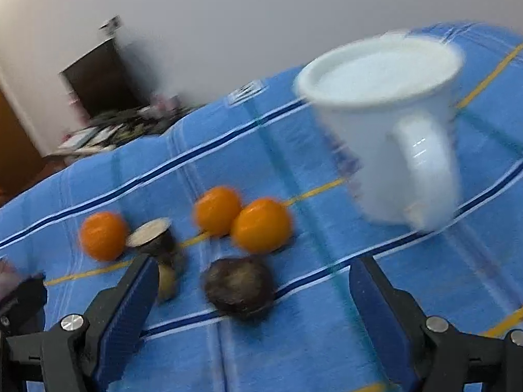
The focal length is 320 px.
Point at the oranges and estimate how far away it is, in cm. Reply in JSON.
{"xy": [262, 225], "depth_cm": 20.2}
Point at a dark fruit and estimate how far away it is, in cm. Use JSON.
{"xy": [240, 287], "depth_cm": 16.8}
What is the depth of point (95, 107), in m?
1.965
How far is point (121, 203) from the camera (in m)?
0.296
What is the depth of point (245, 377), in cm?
14.2
